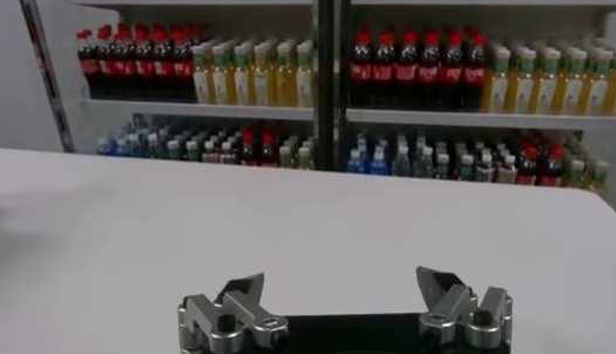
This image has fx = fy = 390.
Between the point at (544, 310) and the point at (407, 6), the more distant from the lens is the point at (407, 6).
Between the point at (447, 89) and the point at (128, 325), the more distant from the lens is the point at (447, 89).
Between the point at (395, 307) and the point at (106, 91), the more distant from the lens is the point at (106, 91).
